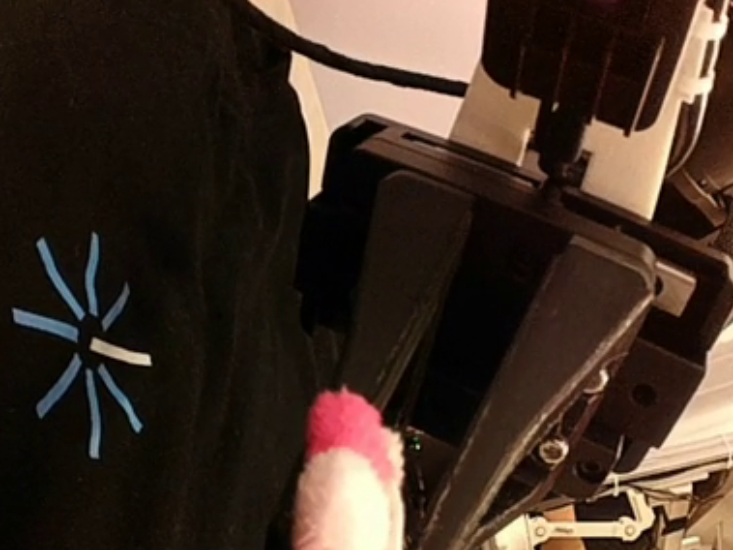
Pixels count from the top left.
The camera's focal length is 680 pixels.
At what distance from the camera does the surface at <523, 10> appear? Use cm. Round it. approx. 11 centimeters
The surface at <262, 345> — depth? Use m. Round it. approx. 0.26 meters
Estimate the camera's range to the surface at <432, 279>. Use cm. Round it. approx. 13 centimeters
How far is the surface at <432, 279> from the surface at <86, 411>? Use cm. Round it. approx. 8 centimeters
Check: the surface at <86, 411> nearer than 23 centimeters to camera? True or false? true
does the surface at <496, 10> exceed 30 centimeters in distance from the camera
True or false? false
